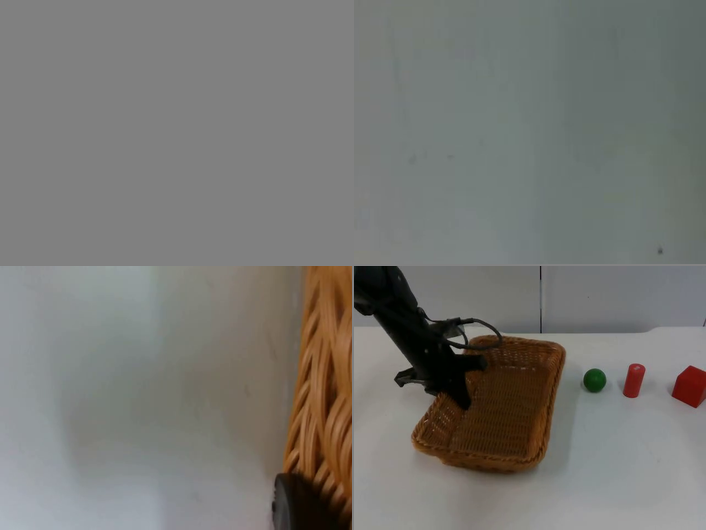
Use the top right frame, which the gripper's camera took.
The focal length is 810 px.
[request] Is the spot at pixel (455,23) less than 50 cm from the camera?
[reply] Yes
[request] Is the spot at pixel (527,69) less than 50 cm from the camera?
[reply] Yes
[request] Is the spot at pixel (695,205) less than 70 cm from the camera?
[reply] Yes
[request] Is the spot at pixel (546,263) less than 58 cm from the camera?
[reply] Yes
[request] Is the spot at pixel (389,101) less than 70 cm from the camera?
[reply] Yes
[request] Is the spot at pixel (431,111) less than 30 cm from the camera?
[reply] No
